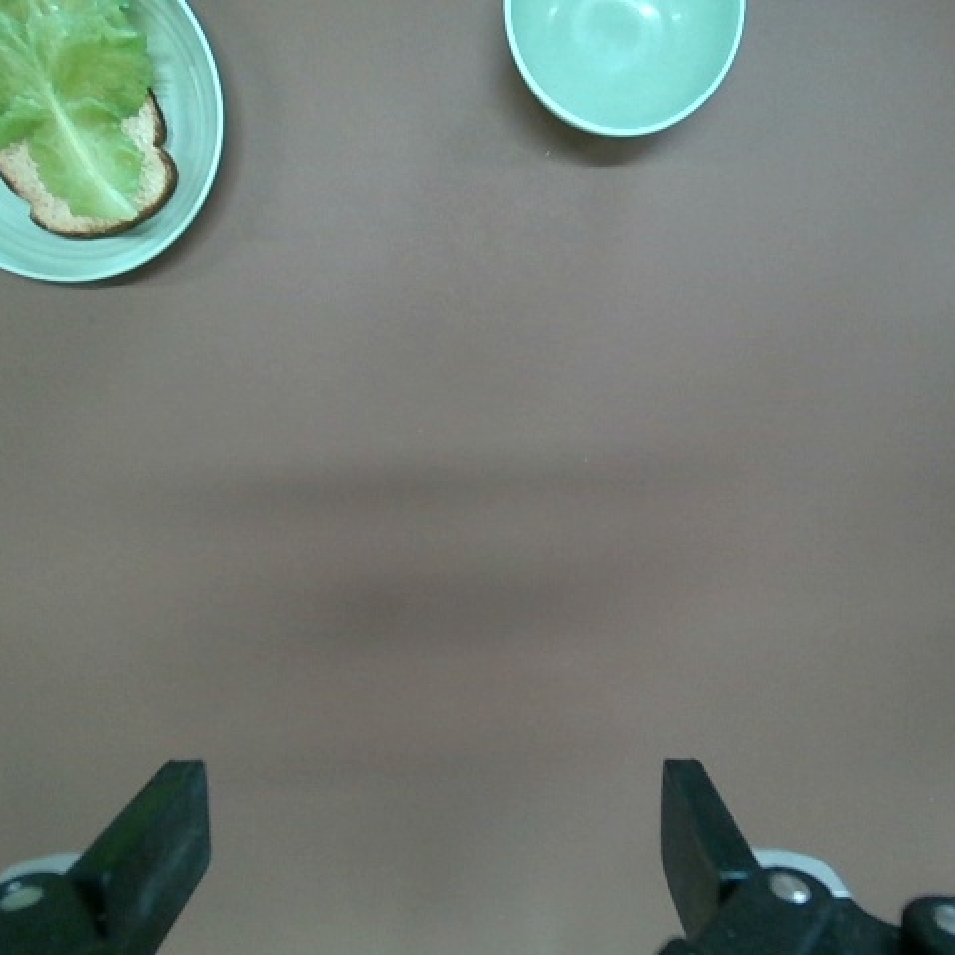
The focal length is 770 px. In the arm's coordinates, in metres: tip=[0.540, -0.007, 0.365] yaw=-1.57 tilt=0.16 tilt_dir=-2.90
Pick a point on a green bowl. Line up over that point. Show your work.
Green bowl: at (619, 68)
Where the gripper would land: (447, 445)
Offset right in the image: about 0.111 m
Offset up in the image: about 0.231 m
Image right, in the arm's axes = (cos(yaw), sin(yaw)) = (cos(-1.57), sin(-1.57)) = (0.001, -1.000)
Image up, in the arm's axes = (-sin(yaw), cos(yaw)) = (1.000, 0.001)
Move = offset right * image right + offset up * image up = 0.111 * (0.001, -1.000) + 0.231 * (1.000, 0.001) = (0.231, -0.111) m
Goal = tip + move = (0.540, -0.007) + (0.231, -0.111) = (0.771, -0.118) m
Length of the move = sqrt(0.231^2 + (-0.111)^2) = 0.256 m
Already lined up (within 0.02 m)? 0.256 >= 0.02, so no
